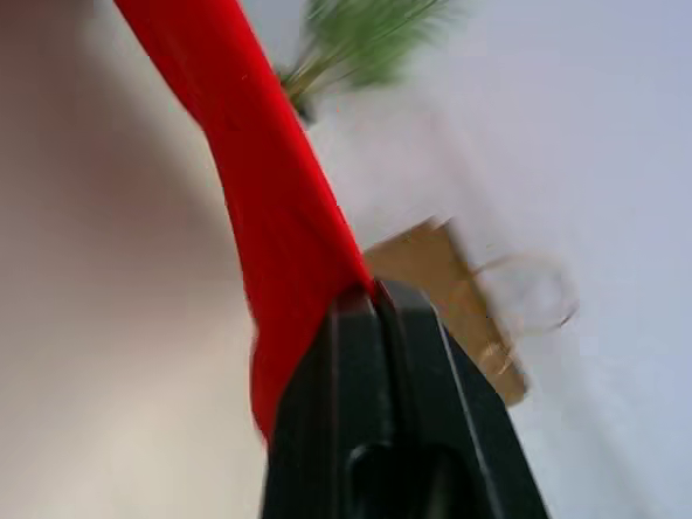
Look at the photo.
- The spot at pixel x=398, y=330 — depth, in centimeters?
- Around 7.0 centimeters.
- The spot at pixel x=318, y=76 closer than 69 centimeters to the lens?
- yes
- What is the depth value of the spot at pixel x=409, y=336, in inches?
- It's about 2.7 inches away.
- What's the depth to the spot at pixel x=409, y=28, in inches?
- 19.9 inches or so.
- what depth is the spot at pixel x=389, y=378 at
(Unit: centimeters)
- Close to 6.5 centimeters.
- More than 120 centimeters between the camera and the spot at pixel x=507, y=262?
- no
